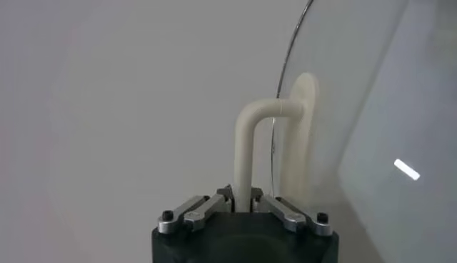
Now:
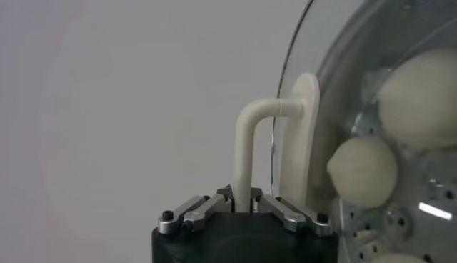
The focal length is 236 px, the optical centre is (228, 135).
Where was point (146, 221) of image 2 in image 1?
[181, 58]
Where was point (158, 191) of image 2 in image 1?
[190, 20]
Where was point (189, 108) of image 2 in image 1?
out of view
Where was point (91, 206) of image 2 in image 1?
[120, 43]
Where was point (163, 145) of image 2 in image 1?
out of view
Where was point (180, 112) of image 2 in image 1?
out of view
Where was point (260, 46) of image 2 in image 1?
out of view
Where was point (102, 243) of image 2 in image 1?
[138, 84]
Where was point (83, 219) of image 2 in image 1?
[115, 58]
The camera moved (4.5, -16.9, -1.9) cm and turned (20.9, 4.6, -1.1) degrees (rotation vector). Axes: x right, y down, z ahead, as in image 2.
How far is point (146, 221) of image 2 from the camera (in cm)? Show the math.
Match in image 1: (181, 58)
Lens distortion: small
Corrected for the turn = (181, 58) rotated by (-20.9, -4.6, 1.1) degrees = (164, 145)
Disparity in y = 145 - 221 = -76 px
Pixels from centre = 145 - 135 = 10 px
Depth = (focal length * move down - pixels from centre * move ahead) / disparity = (236 * (-16.9) - 10 * (-1.9)) / (-76) = (-3988.4 - (-19)) / (-76) = -3969.4 / (-76) = 52.2 cm
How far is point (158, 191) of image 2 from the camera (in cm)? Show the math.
Match in image 1: (190, 20)
Lens distortion: small
Corrected for the turn = (190, 20) rotated by (-20.9, -4.6, 1.1) degrees = (176, 112)
Disparity in y = 112 - 191 = -79 px
Pixels from centre = 112 - 135 = -23 px
Depth = (focal length * move down - pixels from centre * move ahead) / disparity = (236 * (-16.9) - (-23) * (-1.9)) / (-79) = (-3988.4 - 43.7) / (-79) = -4032.1 / (-79) = 51.0 cm
